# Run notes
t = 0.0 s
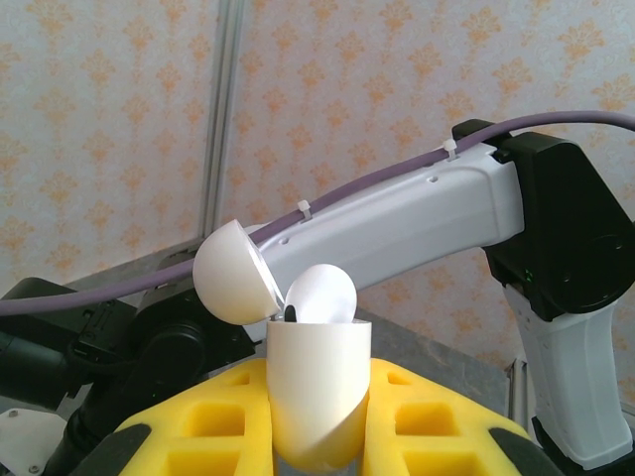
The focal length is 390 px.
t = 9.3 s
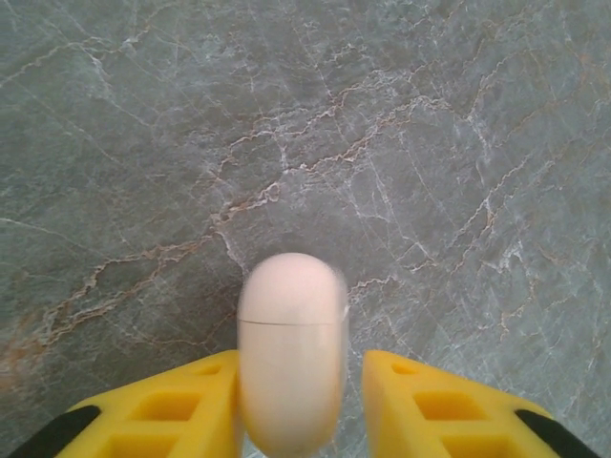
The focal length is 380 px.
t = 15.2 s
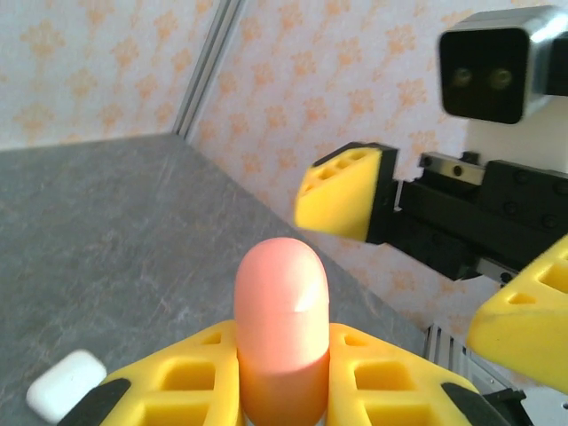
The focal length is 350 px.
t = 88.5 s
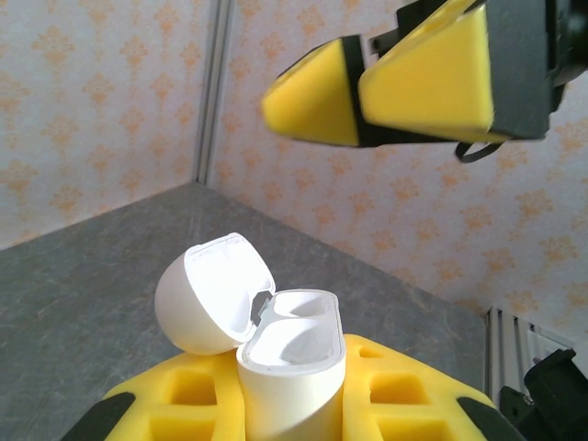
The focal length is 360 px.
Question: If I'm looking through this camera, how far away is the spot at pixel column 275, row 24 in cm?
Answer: 72.8 centimetres.

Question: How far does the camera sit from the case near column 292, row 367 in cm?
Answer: 6.3 centimetres.

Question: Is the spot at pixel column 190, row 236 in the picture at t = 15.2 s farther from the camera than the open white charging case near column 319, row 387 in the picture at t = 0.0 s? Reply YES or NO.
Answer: YES.

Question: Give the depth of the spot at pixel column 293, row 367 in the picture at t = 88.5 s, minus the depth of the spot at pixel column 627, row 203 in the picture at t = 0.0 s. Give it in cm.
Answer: -52.6 centimetres.

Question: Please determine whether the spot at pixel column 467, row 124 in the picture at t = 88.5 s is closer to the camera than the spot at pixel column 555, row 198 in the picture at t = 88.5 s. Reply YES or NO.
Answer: YES.

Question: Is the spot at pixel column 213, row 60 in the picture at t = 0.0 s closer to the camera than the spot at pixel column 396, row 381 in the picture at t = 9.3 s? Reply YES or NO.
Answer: NO.

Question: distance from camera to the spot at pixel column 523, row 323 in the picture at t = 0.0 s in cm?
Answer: 30.4 centimetres.

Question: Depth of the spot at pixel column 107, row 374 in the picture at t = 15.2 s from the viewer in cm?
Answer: 34.9 centimetres.

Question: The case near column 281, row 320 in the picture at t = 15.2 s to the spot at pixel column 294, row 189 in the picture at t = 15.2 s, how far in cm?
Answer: 72.4 centimetres.

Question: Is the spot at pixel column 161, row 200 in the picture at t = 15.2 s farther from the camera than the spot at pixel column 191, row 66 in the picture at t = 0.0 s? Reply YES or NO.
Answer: NO.

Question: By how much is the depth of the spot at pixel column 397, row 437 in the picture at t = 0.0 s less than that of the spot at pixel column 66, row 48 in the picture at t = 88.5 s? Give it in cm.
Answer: 47.1 centimetres.

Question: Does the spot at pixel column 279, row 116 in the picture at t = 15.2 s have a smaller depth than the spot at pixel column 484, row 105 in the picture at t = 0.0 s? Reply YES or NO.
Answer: NO.

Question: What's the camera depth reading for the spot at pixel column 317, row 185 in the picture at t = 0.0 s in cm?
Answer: 81.8 centimetres.

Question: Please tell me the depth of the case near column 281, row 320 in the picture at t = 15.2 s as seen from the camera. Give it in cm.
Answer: 6.9 centimetres.

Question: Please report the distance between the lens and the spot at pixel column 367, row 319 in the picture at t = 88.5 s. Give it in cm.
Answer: 59.6 centimetres.

